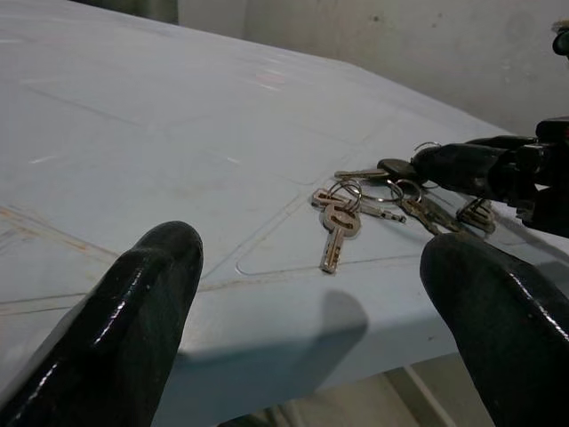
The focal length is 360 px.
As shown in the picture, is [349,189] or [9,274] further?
[349,189]

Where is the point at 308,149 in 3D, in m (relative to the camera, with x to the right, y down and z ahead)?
(0.016, -0.047, 0.280)

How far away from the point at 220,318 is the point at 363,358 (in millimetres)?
61

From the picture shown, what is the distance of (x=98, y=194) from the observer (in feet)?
0.541

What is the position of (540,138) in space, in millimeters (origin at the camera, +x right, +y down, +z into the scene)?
(137, -39, 196)

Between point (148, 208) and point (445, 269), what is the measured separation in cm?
12.7

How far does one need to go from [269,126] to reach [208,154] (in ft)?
0.302

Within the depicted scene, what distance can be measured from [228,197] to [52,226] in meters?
0.079

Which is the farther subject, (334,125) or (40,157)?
(334,125)

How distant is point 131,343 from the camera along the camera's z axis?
6.2 centimetres

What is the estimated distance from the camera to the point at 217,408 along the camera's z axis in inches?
4.68

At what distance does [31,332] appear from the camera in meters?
0.101

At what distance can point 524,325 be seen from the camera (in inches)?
2.58

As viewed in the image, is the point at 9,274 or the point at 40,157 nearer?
the point at 9,274

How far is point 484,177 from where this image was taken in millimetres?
203

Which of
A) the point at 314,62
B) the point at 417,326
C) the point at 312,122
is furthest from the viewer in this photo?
the point at 314,62

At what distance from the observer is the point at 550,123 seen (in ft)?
0.635

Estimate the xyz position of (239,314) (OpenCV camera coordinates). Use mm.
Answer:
(-17, 36, 124)

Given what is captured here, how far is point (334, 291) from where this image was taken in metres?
0.146

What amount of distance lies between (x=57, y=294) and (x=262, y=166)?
143mm

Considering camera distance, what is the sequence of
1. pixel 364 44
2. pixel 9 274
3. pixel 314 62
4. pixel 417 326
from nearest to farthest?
1. pixel 9 274
2. pixel 417 326
3. pixel 314 62
4. pixel 364 44

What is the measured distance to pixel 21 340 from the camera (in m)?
0.098

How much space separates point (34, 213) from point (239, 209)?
87 mm
